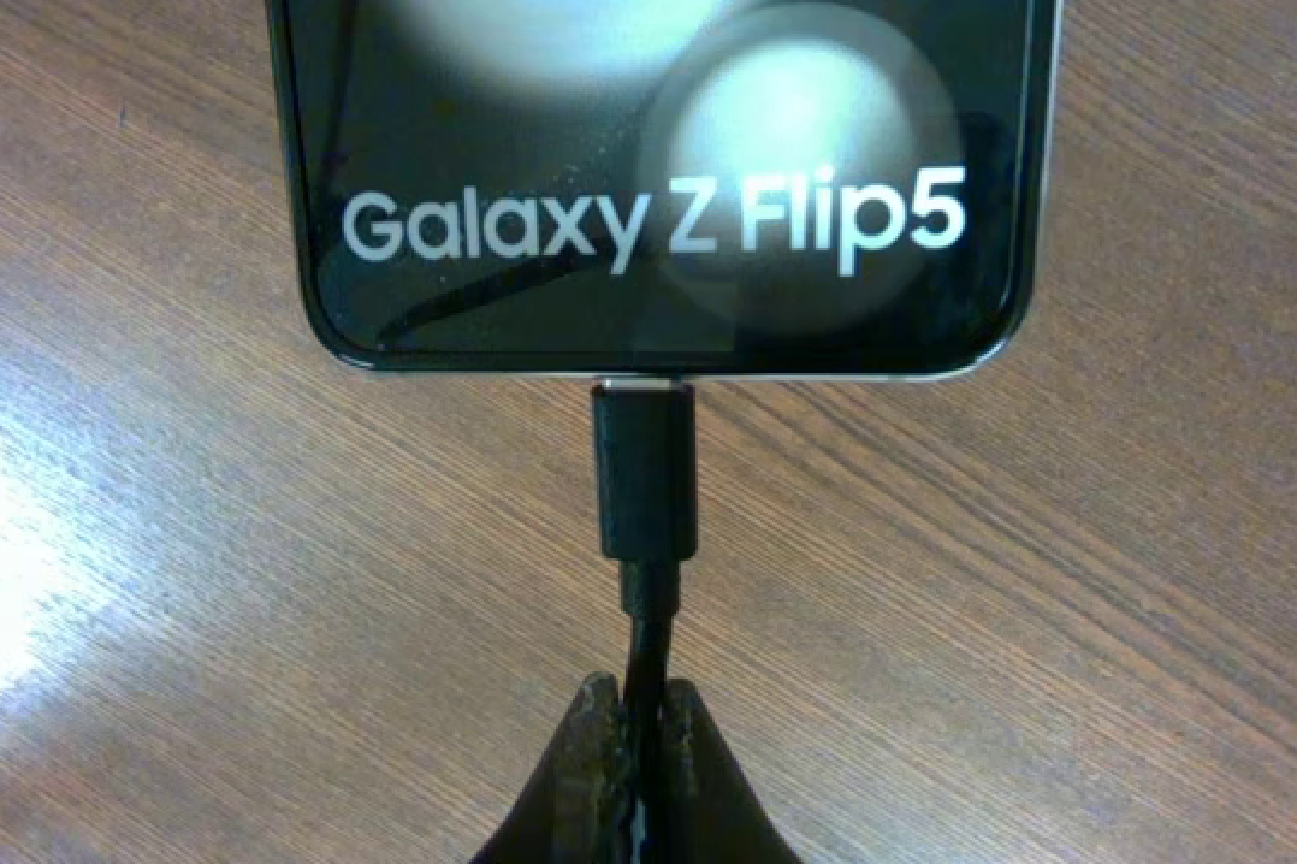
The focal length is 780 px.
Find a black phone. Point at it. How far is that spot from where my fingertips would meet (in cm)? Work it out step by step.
Where the fingertips would meet: pixel (648, 716), depth ≈ 9.5 cm
Black phone: pixel (626, 186), depth ≈ 7.1 cm
Ahead = object depth - fingertip depth = 7.1 - 9.5 = -2.4 cm
Right of the fingertips ≈ -0.2 cm
Down from the fingertips ≈ -5.7 cm
Total distance = √(ahead² + right² + down²) = √((-2.4)² + (-0.2)² + (-5.7)²) = 6.2 cm
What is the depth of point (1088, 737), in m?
0.278
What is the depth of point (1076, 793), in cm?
27.6
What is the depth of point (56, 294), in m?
0.306
